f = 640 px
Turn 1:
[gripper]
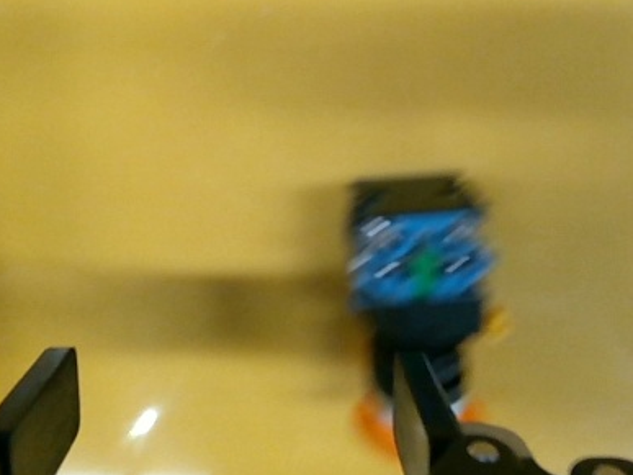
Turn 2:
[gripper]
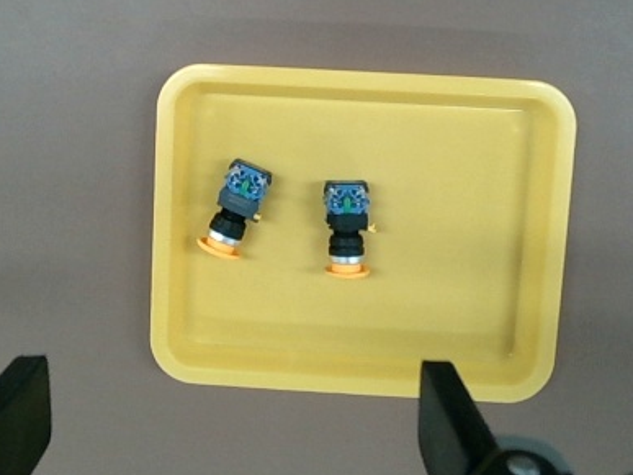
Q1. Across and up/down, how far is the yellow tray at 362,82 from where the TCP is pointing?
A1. 7.6 cm to the right; 6.9 cm up

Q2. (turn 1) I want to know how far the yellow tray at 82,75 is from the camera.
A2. ~17.7 cm

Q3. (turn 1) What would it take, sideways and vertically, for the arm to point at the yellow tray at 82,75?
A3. 4.5 cm to the left; 7.7 cm up

